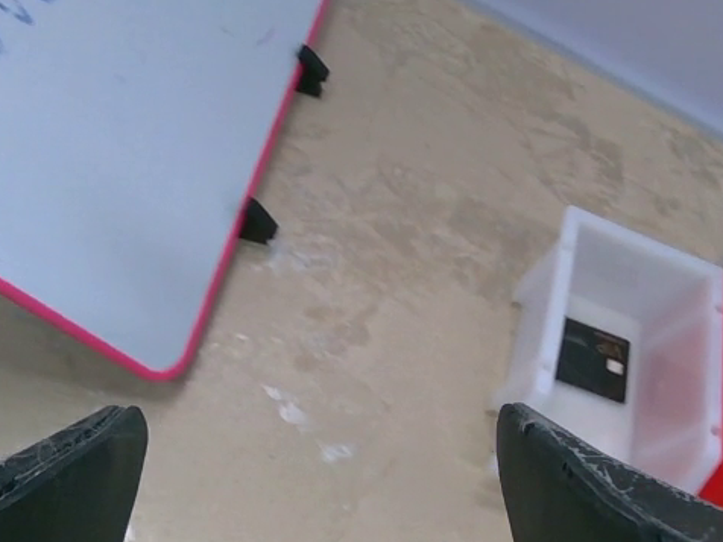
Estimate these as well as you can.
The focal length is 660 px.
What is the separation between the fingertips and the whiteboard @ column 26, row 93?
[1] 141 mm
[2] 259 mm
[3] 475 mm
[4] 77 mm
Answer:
2
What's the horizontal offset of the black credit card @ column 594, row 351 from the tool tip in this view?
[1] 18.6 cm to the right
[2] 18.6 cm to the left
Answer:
1
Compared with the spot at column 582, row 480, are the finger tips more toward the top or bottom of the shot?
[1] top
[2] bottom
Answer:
1
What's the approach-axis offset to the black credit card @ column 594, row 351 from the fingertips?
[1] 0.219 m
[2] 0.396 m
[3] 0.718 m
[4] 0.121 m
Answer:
1
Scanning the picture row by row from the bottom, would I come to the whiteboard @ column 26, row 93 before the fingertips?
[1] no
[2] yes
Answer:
1
